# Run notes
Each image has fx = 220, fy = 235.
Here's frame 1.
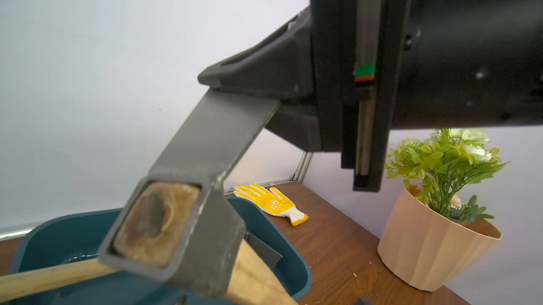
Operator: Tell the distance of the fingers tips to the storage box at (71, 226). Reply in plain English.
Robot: The gap is 34.7 cm.
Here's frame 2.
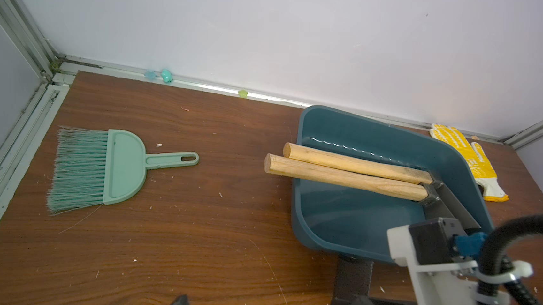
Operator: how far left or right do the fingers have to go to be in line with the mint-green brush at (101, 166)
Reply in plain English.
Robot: For the mint-green brush at (101, 166): 24.7 cm left.
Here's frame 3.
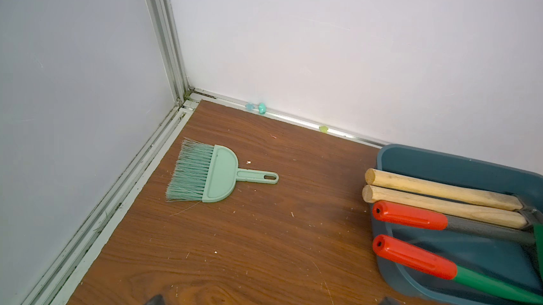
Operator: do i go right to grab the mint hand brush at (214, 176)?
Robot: no
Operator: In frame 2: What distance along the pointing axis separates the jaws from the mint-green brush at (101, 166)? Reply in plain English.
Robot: 22.9 cm ahead.
